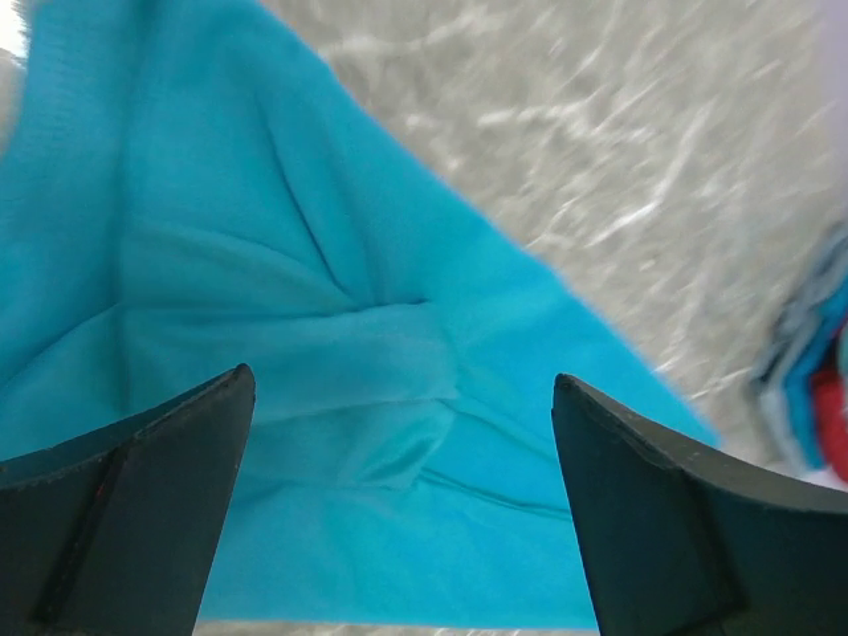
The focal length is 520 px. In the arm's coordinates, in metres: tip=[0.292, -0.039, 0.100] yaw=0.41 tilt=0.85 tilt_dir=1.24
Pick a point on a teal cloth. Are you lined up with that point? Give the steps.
Teal cloth: at (207, 211)
Where the gripper would land, going straight down: (284, 314)
Offset right in the image: about -0.026 m
Offset up in the image: about 0.043 m
Image right, in the arm's axes = (cos(yaw), sin(yaw)) = (cos(0.41), sin(0.41)) = (0.917, 0.399)
Image up, in the arm's axes = (-sin(yaw), cos(yaw)) = (-0.399, 0.917)
Move = offset right * image right + offset up * image up = -0.026 * (0.917, 0.399) + 0.043 * (-0.399, 0.917) = (-0.041, 0.029) m
New position = tip + move = (0.292, -0.039) + (-0.041, 0.029) = (0.251, -0.010) m
Length of the move = sqrt((-0.041)^2 + 0.029^2) = 0.050 m
Lined up (within 0.02 m)? 0.050 >= 0.02, so no
